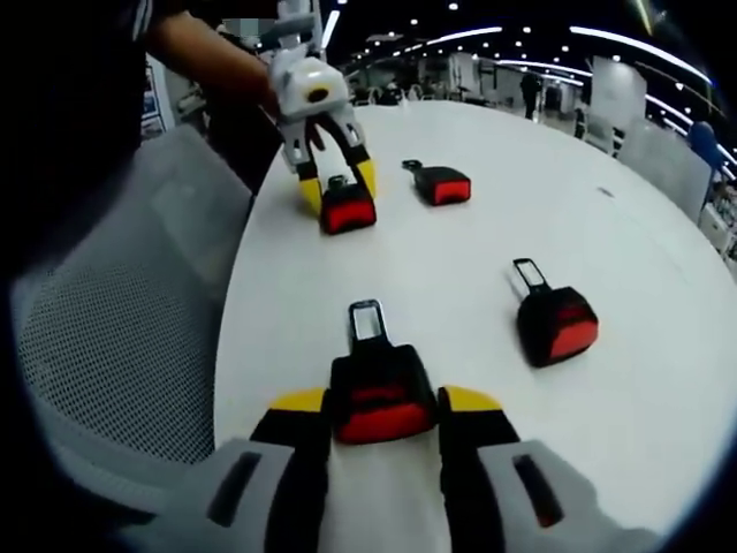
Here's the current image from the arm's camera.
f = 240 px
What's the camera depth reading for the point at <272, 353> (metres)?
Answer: 0.151 metres
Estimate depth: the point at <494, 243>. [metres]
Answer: 0.205 metres
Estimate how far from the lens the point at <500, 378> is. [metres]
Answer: 0.122 metres
